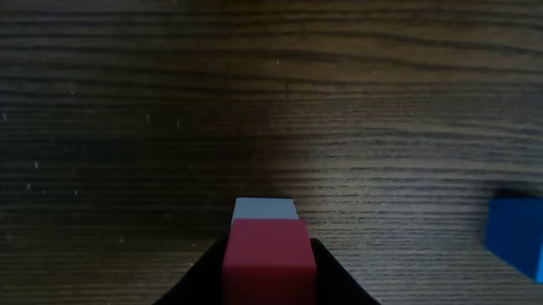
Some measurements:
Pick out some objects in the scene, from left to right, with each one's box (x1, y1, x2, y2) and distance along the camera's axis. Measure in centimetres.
light blue block: [232, 197, 299, 222]; 11.4 cm
blue block: [485, 198, 543, 283]; 11.8 cm

